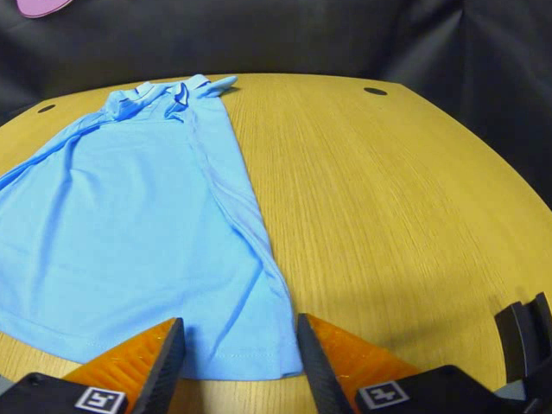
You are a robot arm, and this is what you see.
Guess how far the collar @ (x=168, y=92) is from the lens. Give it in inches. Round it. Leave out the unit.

19

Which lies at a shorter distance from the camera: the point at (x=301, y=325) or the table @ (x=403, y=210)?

point at (x=301, y=325)

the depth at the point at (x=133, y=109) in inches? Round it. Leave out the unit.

15

